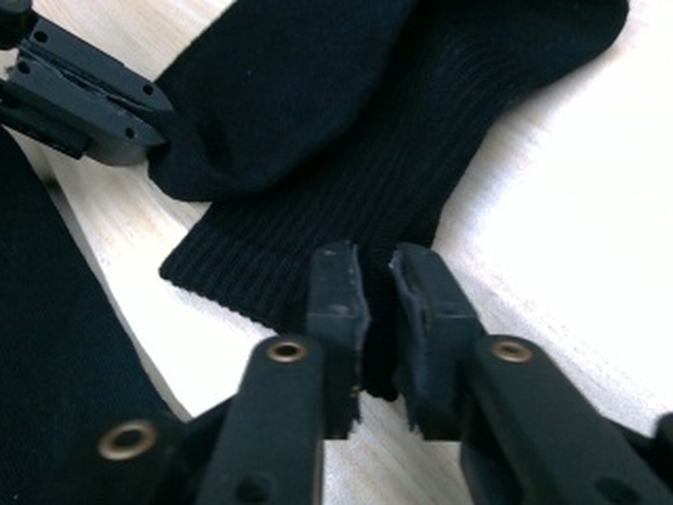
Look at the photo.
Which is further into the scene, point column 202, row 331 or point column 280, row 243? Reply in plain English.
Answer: Point column 202, row 331 sits farther back.
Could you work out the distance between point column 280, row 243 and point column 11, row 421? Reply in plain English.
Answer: Looks like 7.4 cm.
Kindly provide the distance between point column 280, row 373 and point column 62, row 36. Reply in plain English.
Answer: Close to 11.1 cm.
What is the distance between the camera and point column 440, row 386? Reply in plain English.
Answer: Estimated at 7.4 cm.
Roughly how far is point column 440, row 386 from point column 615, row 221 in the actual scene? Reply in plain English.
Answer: That's roughly 7.1 cm.
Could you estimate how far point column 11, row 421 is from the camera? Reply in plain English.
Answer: The depth is 10.2 cm.
